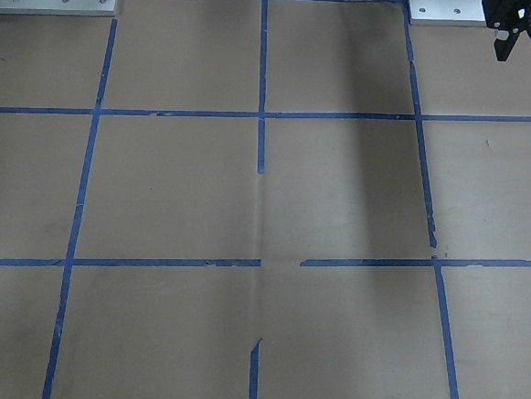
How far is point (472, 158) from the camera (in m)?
0.95
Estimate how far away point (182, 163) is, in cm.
92.3
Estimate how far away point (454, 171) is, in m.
0.94
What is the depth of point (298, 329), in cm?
80.7
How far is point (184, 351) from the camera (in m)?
0.79
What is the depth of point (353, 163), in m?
0.94
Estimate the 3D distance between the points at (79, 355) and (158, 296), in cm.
11.6
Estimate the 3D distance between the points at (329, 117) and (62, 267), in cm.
43.4
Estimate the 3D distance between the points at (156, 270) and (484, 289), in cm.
43.6
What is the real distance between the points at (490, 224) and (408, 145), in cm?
16.5
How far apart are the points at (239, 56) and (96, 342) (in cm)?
48.7
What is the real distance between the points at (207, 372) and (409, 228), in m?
0.33
